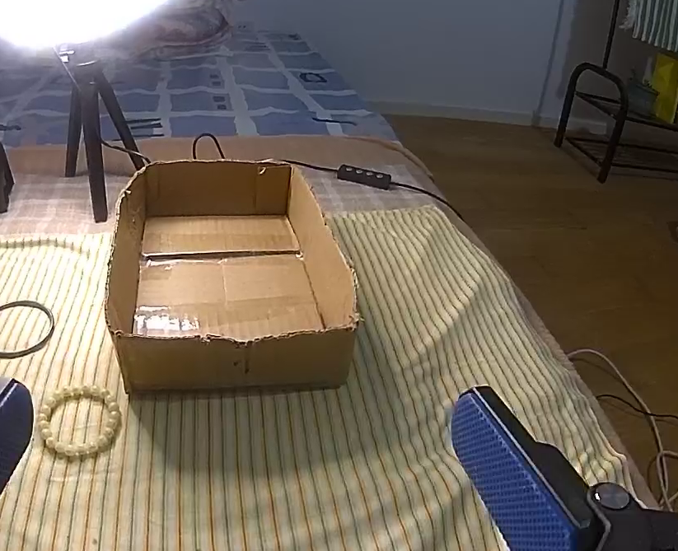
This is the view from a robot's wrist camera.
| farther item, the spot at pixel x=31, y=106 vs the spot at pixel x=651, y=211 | spot at pixel x=651, y=211 |
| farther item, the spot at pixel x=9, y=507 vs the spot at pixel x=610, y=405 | spot at pixel x=610, y=405 |
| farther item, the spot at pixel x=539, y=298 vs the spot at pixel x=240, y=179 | spot at pixel x=539, y=298 |
